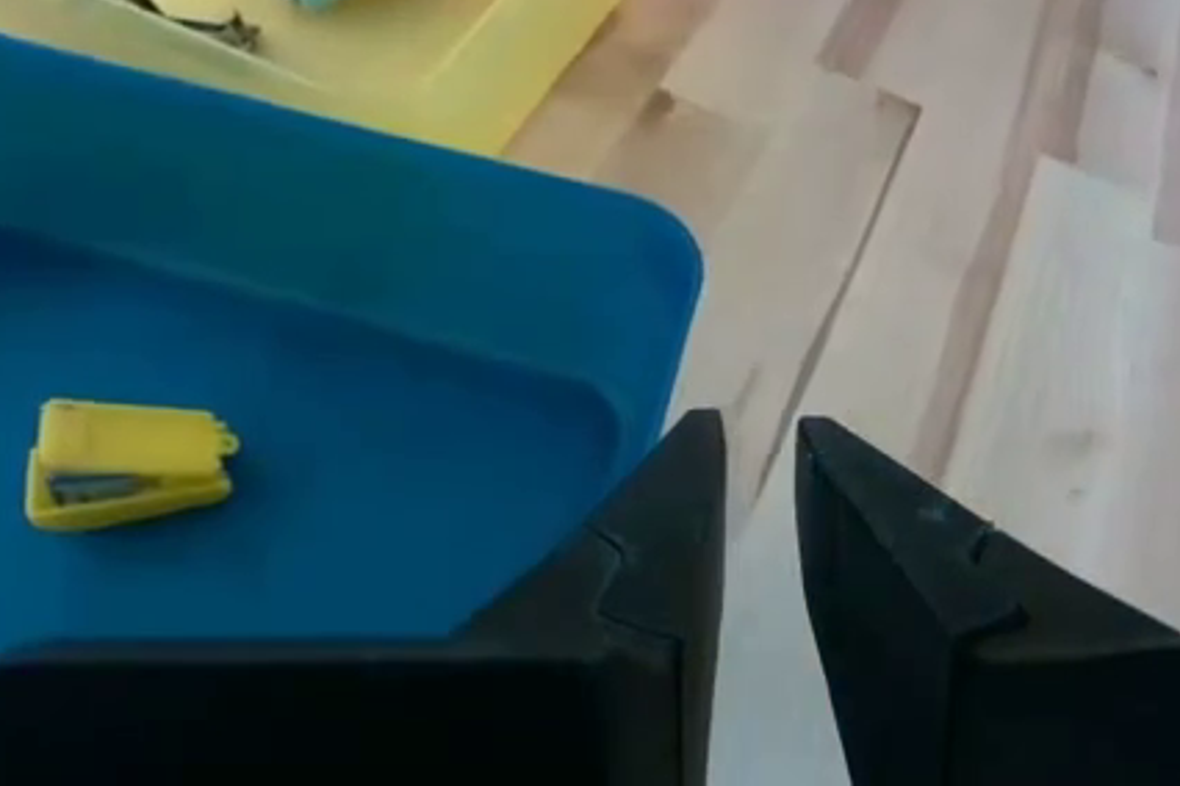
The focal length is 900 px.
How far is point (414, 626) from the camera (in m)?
0.193
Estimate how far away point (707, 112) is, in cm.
29.6
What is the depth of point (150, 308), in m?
0.229
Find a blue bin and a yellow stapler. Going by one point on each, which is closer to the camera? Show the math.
Blue bin: at (81, 231), depth ~ 23.4 cm
Yellow stapler: at (126, 458), depth ~ 18.8 cm
Depths: 18.8 < 23.4
Closer to the camera: yellow stapler
